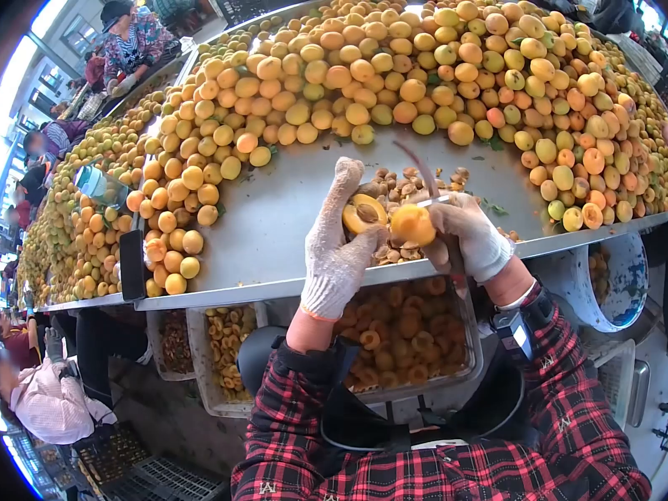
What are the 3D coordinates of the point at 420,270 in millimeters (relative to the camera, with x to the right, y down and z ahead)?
(121, 28, 345)

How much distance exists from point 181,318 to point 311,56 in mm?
1007

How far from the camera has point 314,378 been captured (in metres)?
0.283

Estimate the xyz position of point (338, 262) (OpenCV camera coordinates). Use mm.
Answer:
(5, 12, 257)

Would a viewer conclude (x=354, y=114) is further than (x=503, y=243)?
Yes

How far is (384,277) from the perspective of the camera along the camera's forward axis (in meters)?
0.360

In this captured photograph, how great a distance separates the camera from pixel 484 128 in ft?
1.328

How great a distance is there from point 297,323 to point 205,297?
23.8 centimetres

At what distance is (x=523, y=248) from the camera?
0.318 meters

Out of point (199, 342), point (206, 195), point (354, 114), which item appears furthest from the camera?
point (199, 342)

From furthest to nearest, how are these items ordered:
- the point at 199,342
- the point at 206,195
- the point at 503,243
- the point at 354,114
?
the point at 199,342 → the point at 206,195 → the point at 354,114 → the point at 503,243

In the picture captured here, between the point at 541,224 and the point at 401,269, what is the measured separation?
310 mm

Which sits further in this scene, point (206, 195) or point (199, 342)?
point (199, 342)

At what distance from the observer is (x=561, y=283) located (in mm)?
467

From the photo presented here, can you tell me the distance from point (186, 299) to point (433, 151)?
0.555 meters

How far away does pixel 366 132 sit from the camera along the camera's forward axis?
448mm

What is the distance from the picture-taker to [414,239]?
25.7 cm

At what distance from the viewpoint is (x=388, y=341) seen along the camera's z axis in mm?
548

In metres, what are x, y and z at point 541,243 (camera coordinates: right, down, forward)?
(0.342, -0.013, 0.324)

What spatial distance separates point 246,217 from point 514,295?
0.472m

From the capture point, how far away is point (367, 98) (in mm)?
449

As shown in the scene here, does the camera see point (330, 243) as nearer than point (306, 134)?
Yes

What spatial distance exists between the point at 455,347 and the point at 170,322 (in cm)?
105.4
